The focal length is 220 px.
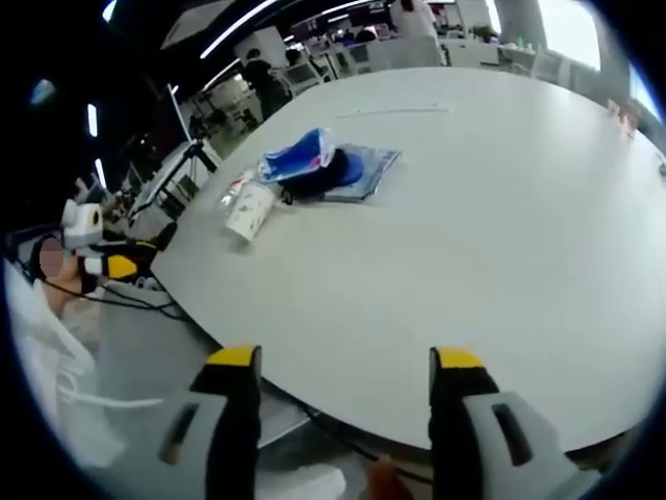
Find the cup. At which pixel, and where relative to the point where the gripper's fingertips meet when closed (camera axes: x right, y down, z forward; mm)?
[249,215], offset (-152, -113, 177)

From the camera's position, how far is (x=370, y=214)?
277 millimetres

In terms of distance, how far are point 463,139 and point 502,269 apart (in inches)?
10.03

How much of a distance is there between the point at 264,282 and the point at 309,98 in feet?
2.912

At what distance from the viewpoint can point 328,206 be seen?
1.027ft

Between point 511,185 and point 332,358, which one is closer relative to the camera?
point 332,358

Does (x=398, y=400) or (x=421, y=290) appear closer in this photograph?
(x=398, y=400)

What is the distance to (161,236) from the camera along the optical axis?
52.4 centimetres

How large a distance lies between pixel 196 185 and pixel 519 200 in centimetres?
231.3

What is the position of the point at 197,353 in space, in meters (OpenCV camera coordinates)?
(-0.228, 0.158, 0.261)

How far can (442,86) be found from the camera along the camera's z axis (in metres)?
0.470

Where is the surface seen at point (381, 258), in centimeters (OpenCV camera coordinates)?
(4.3, 0.6, 23.6)

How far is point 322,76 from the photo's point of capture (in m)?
2.175

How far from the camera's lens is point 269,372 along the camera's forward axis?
0.672 ft

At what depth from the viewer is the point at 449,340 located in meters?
0.166

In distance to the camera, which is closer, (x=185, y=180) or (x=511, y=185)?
(x=511, y=185)

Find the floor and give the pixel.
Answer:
[135,296]

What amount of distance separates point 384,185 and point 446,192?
0.089 meters

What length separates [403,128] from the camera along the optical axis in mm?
375
